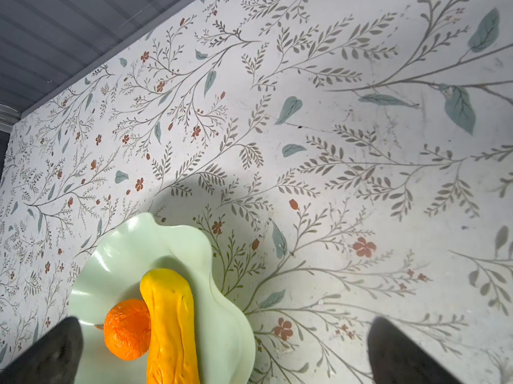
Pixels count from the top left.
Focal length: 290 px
If you were aiming the camera, would you swing it right or left to put the pale green fruit bowl at (142, 246) dead centre? left
To centre the yellow-orange elongated fruit at (173, 383) in a zoomed-in view, which direction should the image itself be dragged, left or right? right
If this photo were printed mirror-reversed across a two-page spread, which page would the pale green fruit bowl at (142, 246) be on, right or left? right
Scanning upward from the bottom edge of the image, which of the small round orange at (128, 317) or the yellow-orange elongated fruit at (173, 383) do you hit last? the small round orange
